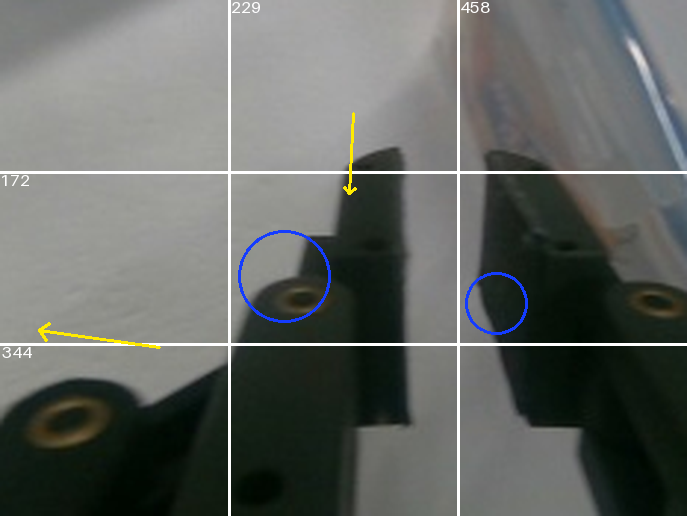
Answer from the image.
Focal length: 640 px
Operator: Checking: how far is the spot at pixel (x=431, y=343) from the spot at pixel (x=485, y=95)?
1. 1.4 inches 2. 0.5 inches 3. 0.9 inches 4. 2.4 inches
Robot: 4
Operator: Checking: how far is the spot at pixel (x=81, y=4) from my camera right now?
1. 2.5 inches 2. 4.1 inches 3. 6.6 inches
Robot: 3
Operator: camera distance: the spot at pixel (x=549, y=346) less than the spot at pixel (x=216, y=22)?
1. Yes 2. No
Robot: 1
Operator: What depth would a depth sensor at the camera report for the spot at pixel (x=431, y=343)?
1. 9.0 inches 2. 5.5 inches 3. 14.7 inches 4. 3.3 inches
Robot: 2
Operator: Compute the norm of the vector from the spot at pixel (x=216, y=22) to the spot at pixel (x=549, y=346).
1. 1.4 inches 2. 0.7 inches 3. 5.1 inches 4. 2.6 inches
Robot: 3
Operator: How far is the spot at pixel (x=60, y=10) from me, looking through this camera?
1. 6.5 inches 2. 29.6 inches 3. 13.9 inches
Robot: 1
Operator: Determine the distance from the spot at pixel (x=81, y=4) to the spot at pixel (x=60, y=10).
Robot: 0.2 inches
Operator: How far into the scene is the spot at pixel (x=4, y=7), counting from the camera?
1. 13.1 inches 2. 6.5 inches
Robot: 2
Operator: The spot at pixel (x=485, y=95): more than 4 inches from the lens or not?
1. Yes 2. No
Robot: 1
